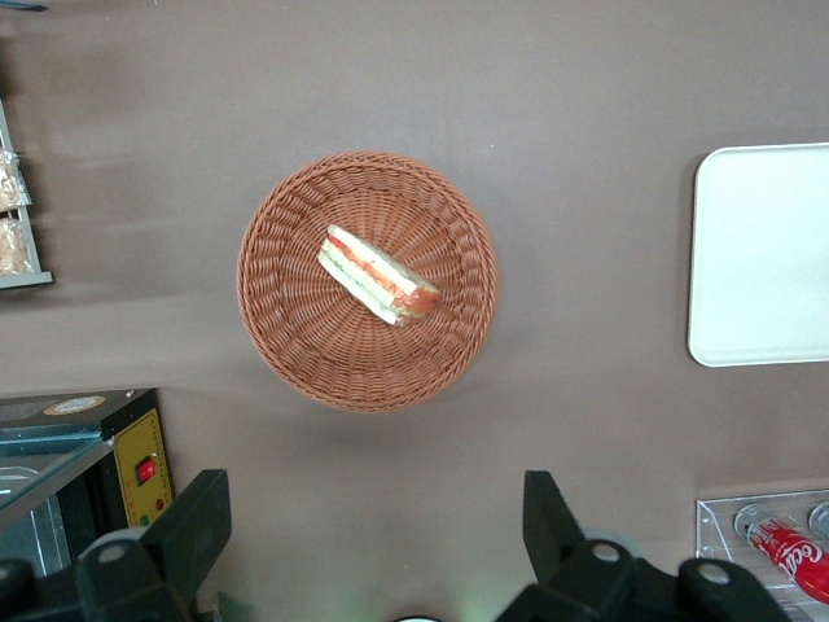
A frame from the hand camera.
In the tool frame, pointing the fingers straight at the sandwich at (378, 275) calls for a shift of 2.5 centimeters left and 3.7 centimeters up.
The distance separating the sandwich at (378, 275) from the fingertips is 36.0 centimeters.
